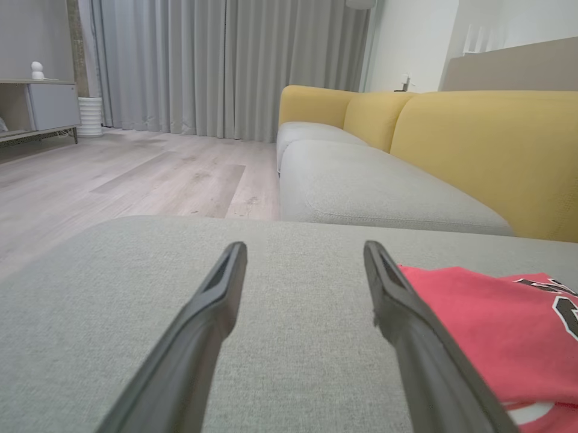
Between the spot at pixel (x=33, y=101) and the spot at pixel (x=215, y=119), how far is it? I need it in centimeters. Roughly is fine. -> Close to 183 cm.
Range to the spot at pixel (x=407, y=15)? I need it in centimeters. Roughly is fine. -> That's 229 cm.
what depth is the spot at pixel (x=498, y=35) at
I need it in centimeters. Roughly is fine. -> Looks like 160 cm.
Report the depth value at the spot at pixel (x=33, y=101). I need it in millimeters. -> Maybe 2071 mm.
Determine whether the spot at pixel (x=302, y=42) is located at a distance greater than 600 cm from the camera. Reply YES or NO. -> NO
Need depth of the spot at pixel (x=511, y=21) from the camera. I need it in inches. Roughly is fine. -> It's roughly 60 in from the lens.
